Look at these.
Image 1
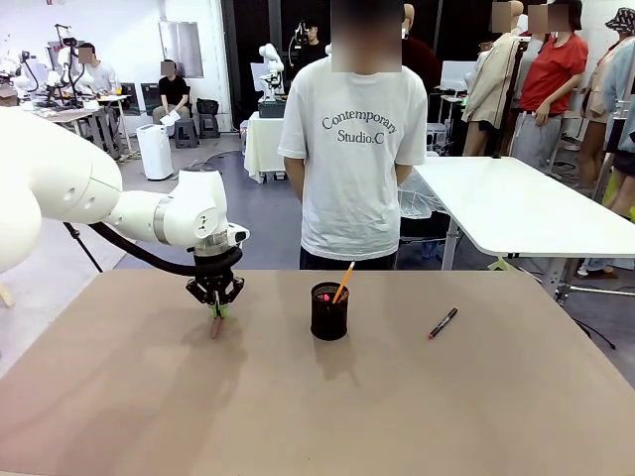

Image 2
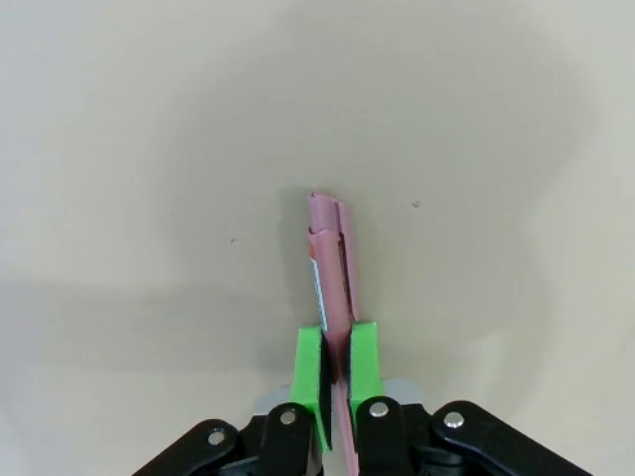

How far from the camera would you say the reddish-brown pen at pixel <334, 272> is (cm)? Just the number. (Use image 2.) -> 13.9
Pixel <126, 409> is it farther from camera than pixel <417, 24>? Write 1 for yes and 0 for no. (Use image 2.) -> 1
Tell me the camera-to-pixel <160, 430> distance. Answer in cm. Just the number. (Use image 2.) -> 18.5
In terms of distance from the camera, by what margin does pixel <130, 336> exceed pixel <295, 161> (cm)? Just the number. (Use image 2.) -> 2.9
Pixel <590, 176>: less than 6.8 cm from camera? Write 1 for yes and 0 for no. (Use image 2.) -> 0
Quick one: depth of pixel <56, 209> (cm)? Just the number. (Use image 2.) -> 14.3
